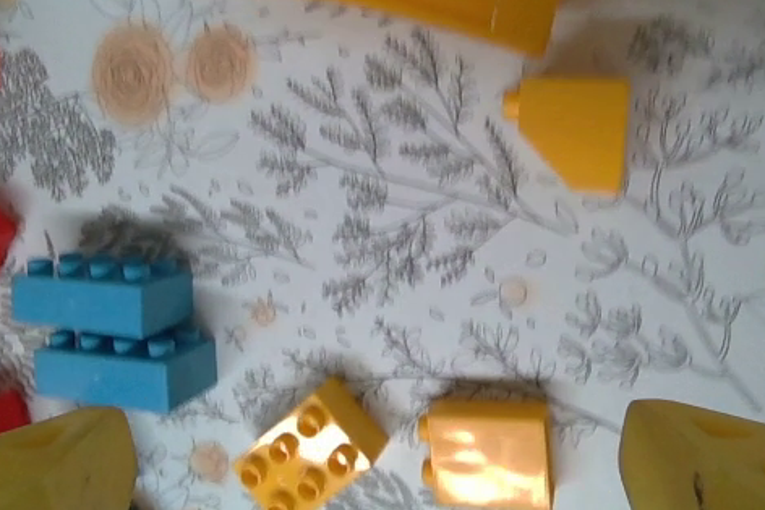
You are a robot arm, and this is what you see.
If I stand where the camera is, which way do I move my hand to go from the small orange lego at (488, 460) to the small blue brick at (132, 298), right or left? Left
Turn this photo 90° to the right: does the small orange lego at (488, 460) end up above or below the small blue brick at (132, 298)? Below
